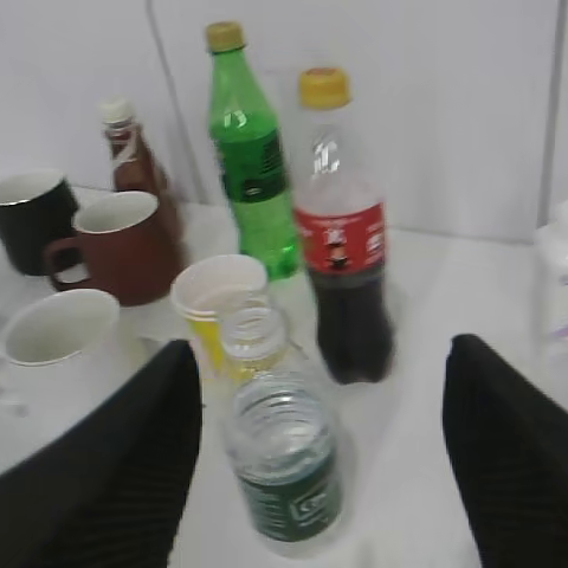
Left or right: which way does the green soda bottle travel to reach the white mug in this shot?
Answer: Left.
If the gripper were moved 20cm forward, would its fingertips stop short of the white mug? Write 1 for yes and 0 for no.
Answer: 1
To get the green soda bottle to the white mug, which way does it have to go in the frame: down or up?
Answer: Down.
